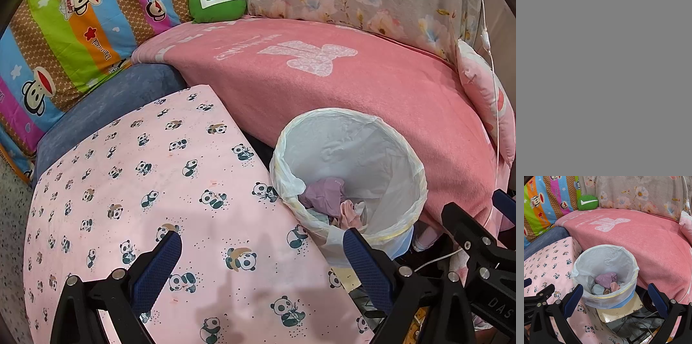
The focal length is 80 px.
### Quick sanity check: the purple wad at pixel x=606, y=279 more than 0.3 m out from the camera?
Yep

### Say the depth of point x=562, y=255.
Approx. 0.380 m

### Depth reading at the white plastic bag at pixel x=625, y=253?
Approx. 0.333 m

